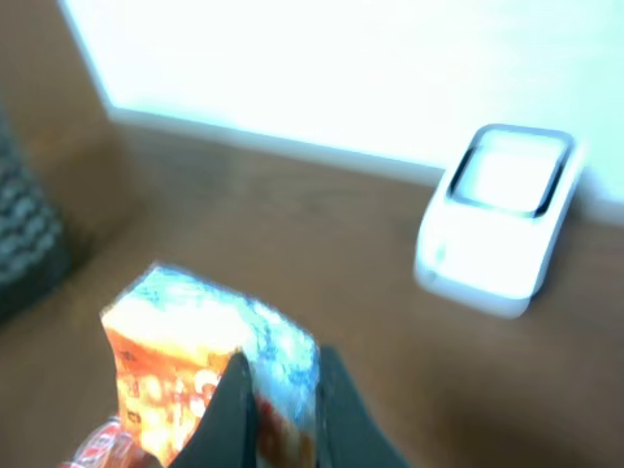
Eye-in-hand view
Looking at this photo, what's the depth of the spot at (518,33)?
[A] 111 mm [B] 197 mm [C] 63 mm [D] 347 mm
D
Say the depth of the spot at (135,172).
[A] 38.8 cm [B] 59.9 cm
B
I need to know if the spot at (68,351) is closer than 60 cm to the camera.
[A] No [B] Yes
B
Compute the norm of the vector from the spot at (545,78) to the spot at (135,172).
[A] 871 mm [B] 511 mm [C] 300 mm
B
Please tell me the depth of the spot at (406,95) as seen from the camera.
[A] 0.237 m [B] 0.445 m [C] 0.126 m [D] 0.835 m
B
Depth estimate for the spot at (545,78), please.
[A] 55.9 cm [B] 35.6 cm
B
